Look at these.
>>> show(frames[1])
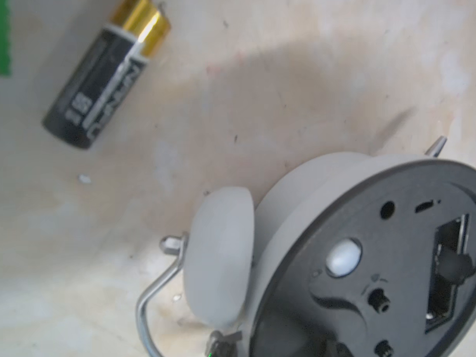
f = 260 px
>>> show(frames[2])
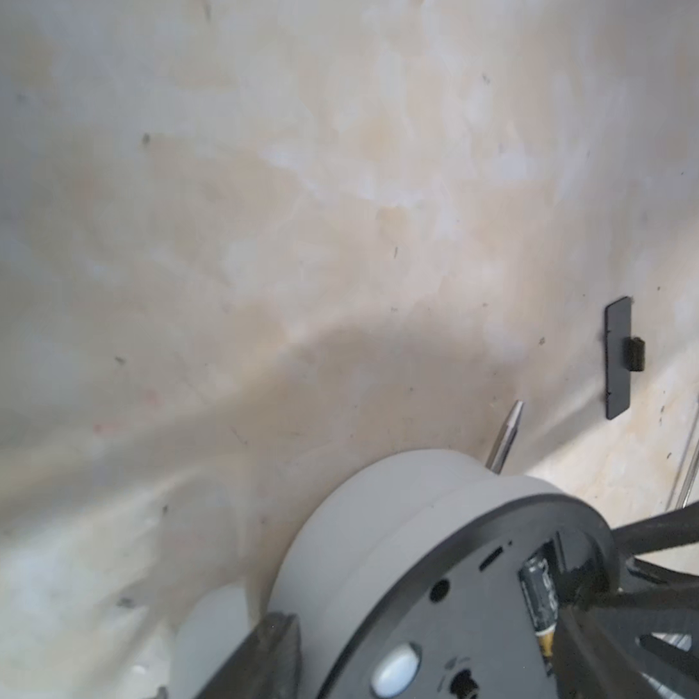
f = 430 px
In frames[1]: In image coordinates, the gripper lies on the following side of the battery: right.
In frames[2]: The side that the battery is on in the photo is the right.
